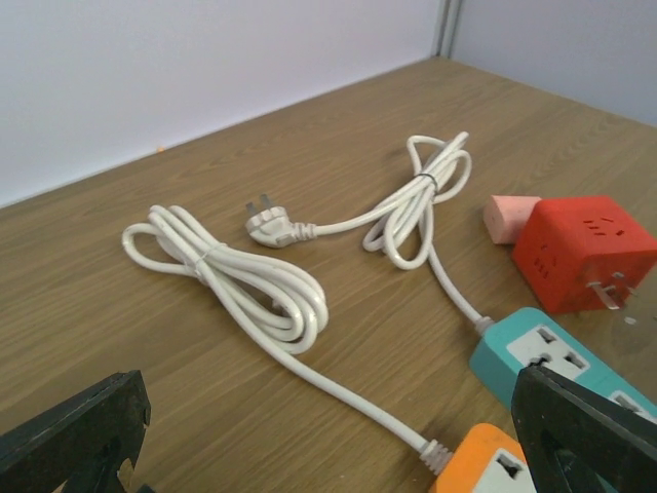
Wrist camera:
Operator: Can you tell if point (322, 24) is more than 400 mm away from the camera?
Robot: yes
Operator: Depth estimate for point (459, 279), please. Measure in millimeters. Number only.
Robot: 309
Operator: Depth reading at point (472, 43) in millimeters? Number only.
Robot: 680
